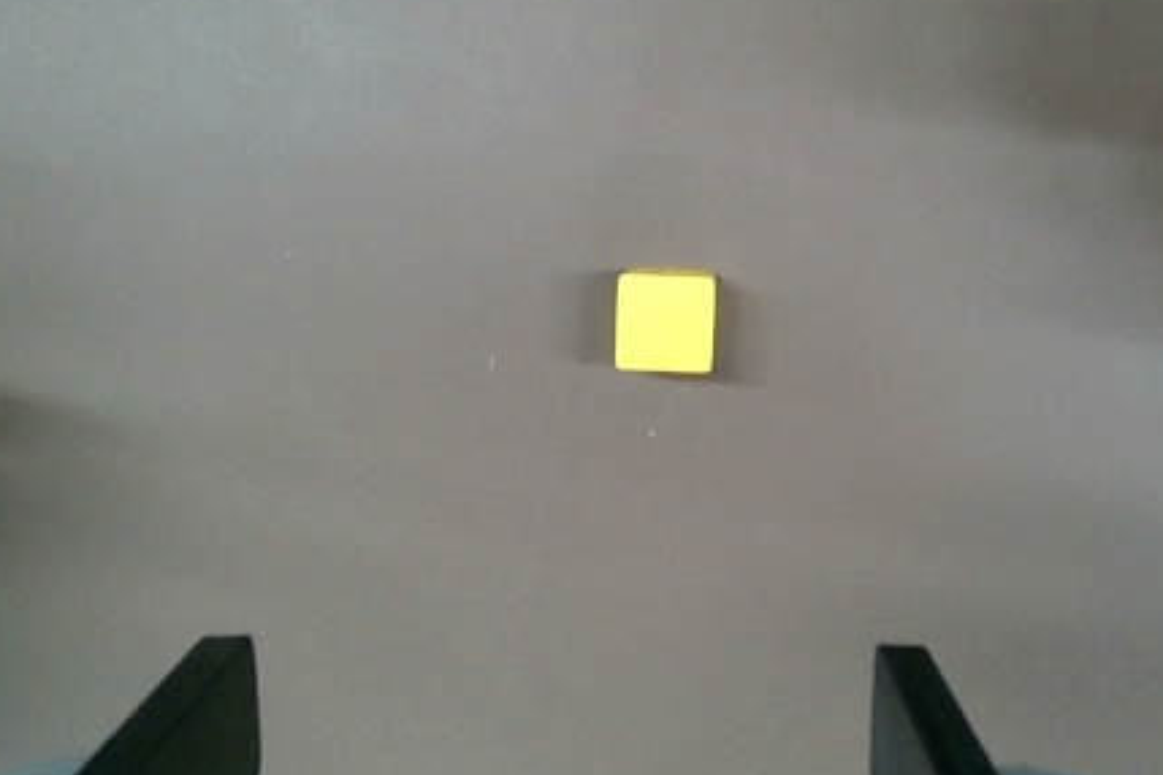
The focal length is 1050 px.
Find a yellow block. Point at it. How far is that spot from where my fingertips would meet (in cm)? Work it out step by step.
Where the fingertips would meet: pixel (574, 670), depth ≈ 16.4 cm
Yellow block: pixel (665, 318), depth ≈ 53.2 cm
Forward = object depth − fingertip depth = 53.2 − 16.4 = 36.8 cm
Right of the fingertips ≈ 2.2 cm
Down from the fingertips ≈ -4.5 cm
Straight-line distance = √(forward² + right² + down²) = √(36.8² + 2.2² + (-4.5)²) = 37.1 cm
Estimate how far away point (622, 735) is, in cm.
60.2
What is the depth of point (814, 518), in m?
0.586
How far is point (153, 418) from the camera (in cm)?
60.4
